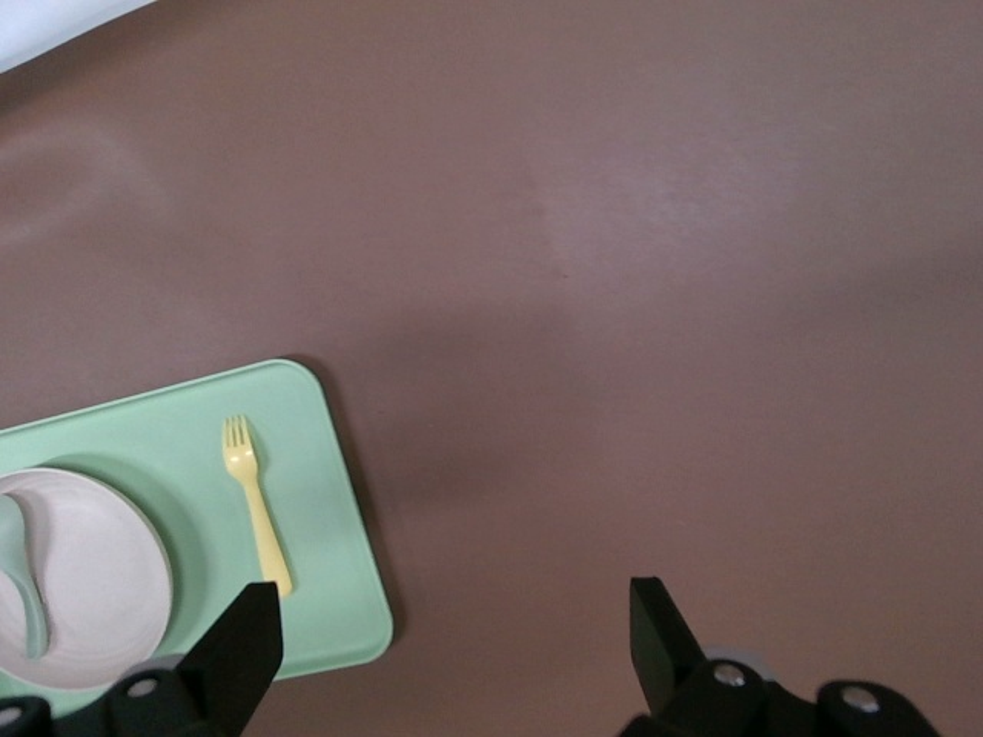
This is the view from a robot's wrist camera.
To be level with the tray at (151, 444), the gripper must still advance 32.5 centimeters.
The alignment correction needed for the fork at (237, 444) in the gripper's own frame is 19.7 centimeters left and 3.7 centimeters down.
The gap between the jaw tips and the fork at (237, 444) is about 37.6 centimeters.
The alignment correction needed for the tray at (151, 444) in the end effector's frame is 27.1 centimeters left and 3.9 centimeters down.
